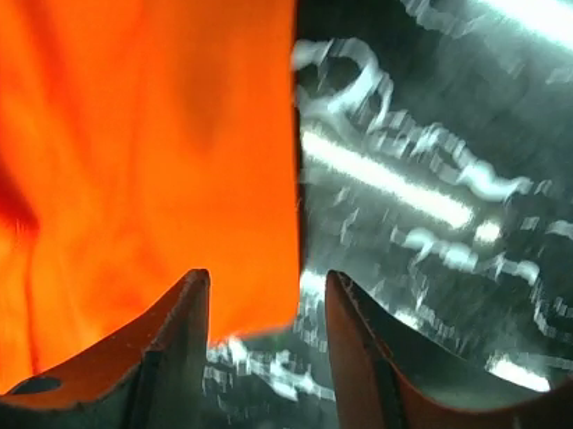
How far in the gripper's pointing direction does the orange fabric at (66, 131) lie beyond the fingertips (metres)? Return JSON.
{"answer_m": 0.070}
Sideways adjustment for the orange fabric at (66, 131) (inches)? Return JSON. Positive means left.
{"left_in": 2.9}
